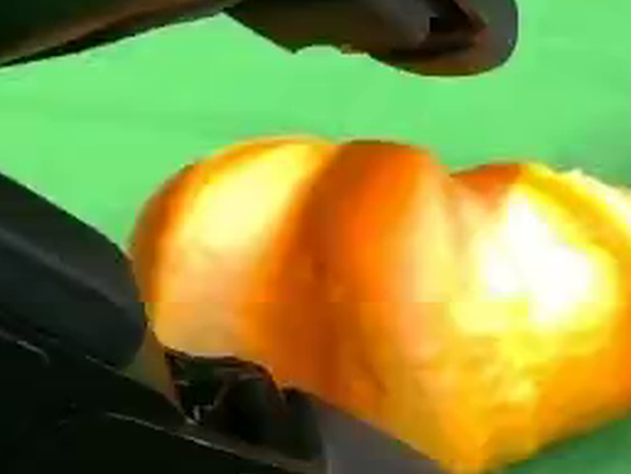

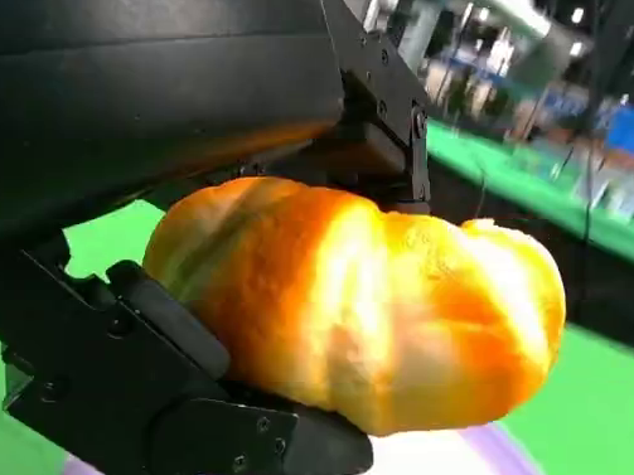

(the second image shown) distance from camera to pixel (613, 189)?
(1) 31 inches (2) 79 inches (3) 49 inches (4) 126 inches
1
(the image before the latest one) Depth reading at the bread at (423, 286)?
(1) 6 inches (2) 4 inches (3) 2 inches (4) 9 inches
1
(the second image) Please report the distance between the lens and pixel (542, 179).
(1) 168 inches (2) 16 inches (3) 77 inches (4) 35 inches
4
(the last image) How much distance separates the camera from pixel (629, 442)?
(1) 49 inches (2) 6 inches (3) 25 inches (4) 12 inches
4
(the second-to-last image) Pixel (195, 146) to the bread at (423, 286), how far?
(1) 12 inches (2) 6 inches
2
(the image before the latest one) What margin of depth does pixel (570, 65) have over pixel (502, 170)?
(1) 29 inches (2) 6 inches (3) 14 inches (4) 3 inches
2
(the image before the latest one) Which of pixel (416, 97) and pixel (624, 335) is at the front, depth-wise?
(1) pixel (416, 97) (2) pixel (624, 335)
2
